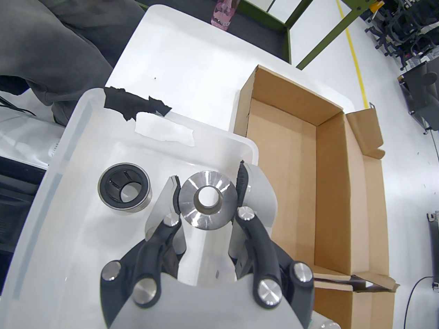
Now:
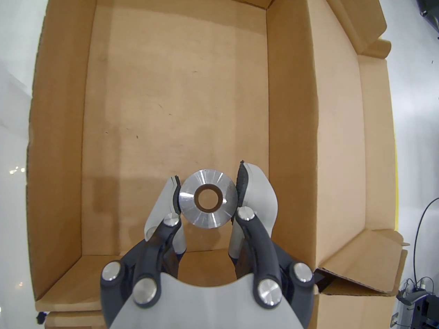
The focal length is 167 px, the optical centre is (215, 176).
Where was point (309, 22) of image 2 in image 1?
[346, 144]
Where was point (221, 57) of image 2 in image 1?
[294, 149]
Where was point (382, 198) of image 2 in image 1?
[380, 251]
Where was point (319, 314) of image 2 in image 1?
[352, 308]
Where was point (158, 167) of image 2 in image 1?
hidden
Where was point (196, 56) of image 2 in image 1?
[282, 146]
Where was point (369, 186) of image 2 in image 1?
[371, 242]
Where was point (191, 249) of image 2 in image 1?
hidden
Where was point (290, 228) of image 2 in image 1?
[331, 254]
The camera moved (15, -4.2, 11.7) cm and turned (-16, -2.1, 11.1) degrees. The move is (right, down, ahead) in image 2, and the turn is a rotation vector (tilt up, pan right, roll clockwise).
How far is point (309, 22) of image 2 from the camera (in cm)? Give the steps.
Match in image 1: (346, 144)
Lens distortion: too large to triangulate
Depth by eye ≈ 14.9 cm
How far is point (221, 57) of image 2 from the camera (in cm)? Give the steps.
Match in image 1: (294, 149)
Lens distortion: small
Corrected for the turn = (294, 149) rotated by (16, 2.1, -11.1) degrees = (298, 79)
Disparity in x = 298 - 221 = 77 px
Pixels from centre = 298 - 215 = 83 px
Depth = (focal length · move right - pixels from centre · move ahead) / disparity = (167 · 15 - 83 · 11.7) / 77 = (2505 - 971.1) / 77 = 1533.9 / 77 = 19.9 cm
